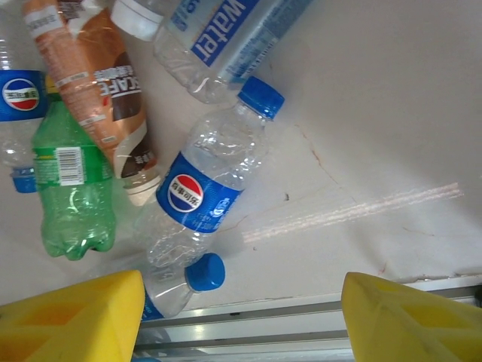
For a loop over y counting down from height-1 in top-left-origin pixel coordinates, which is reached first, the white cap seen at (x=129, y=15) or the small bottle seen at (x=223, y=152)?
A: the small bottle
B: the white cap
A
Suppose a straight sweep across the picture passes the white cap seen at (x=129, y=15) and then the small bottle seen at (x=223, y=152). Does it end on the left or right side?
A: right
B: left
A
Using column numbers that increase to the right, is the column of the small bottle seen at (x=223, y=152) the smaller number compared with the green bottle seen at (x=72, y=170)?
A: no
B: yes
A
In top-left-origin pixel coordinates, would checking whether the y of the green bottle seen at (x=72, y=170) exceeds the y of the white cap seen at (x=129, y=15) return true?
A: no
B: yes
B
